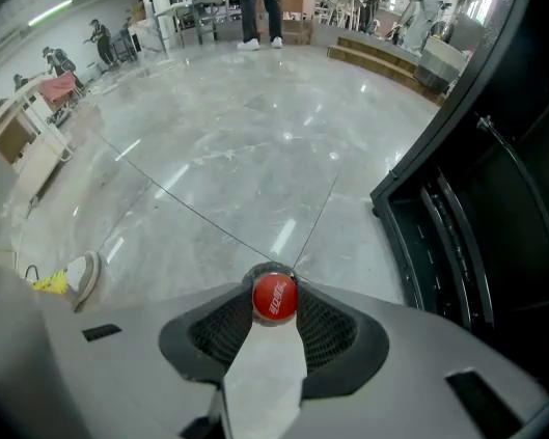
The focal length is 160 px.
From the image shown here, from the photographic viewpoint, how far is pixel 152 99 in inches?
22.62

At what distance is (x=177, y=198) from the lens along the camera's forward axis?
1.105 feet

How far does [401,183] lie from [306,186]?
200 mm

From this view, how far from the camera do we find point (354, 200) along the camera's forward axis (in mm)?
348

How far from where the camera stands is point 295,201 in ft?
1.122

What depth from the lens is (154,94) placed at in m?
0.597

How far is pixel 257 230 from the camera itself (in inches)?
12.30

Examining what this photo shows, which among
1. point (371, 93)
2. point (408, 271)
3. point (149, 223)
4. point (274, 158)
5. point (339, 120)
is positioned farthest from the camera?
point (371, 93)

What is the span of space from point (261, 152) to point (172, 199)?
0.258m

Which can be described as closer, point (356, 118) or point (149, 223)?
point (149, 223)

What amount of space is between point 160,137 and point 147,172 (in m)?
0.164

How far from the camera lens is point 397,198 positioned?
27.2 cm

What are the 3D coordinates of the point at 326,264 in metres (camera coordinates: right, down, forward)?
(0.099, 0.087, 0.289)

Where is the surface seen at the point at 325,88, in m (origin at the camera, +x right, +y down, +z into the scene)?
(0.258, -0.658, 0.615)

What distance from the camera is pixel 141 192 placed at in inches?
13.42

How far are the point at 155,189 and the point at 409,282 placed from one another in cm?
60.7

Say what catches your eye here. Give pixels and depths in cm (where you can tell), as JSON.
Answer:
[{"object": "glossy grey marble-tile floor", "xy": [225, 163], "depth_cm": 38.2}, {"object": "tall black fridge", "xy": [505, 204]}]

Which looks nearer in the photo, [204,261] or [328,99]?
[204,261]
